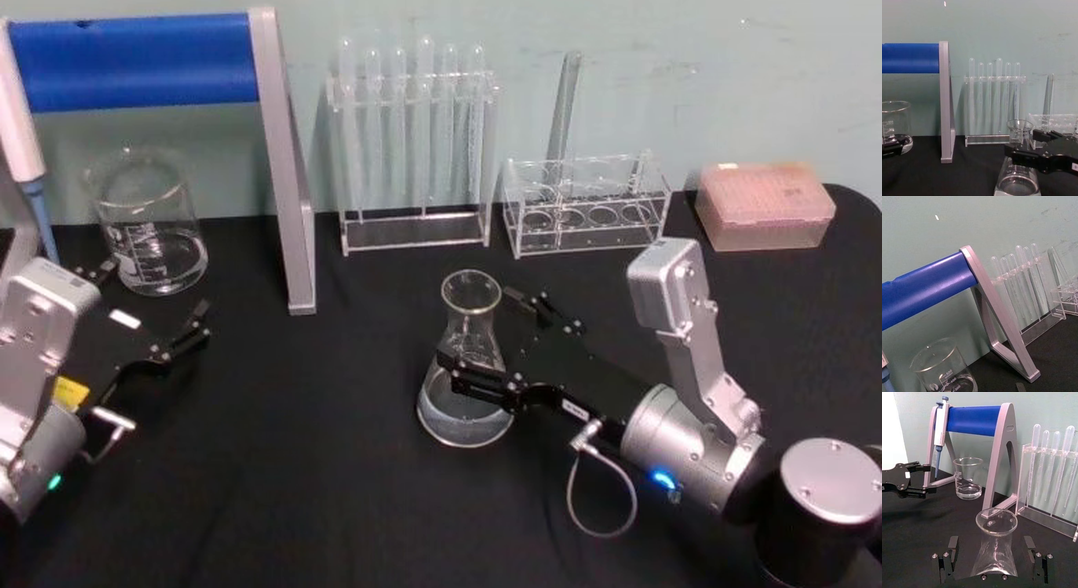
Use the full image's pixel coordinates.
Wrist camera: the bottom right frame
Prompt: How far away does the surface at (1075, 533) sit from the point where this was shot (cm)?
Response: about 33.9 cm

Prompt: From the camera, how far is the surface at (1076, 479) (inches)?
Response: about 14.3 in

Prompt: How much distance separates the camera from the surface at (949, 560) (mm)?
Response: about 131 mm

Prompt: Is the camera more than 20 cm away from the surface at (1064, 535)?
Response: yes

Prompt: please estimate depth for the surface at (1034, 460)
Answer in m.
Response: about 0.372 m

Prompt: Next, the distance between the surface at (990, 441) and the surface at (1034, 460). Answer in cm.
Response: about 19.2 cm

